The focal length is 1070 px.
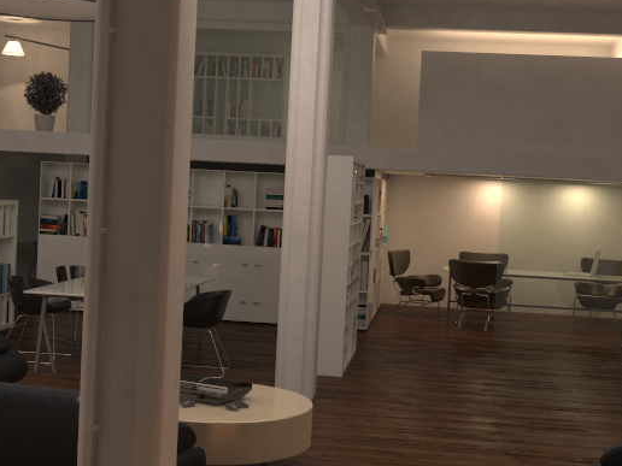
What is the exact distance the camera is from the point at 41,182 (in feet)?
58.7

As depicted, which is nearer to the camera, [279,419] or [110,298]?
[110,298]

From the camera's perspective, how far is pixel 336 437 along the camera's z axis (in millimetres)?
9911

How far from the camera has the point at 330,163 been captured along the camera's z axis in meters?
13.0

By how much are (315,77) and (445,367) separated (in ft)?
15.7

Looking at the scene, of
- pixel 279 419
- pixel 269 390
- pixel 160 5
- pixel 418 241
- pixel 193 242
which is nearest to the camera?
pixel 160 5

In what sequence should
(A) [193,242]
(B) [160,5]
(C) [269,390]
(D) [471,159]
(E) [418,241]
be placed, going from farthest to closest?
(E) [418,241], (A) [193,242], (D) [471,159], (C) [269,390], (B) [160,5]

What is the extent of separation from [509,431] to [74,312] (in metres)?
9.49

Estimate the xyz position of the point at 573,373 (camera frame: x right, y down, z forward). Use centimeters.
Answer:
(348, 187, 1416)

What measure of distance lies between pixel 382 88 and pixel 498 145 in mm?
4225

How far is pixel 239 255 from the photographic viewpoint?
17504 millimetres

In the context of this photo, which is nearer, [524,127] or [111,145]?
[111,145]

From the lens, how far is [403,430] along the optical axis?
10.3 meters

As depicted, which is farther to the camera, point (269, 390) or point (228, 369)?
point (228, 369)

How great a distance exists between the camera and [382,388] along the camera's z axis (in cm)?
1247

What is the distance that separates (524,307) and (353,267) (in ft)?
12.6

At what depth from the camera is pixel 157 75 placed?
506 cm

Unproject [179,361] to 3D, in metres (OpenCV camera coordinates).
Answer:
(-0.67, 0.66, 5.44)

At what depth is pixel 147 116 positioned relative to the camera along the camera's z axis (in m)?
5.08

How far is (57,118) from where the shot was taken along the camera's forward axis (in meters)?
22.4

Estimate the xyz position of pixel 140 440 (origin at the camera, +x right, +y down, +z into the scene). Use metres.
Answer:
(-0.82, 1.00, 5.14)

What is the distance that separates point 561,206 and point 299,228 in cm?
682

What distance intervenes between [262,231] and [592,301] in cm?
539
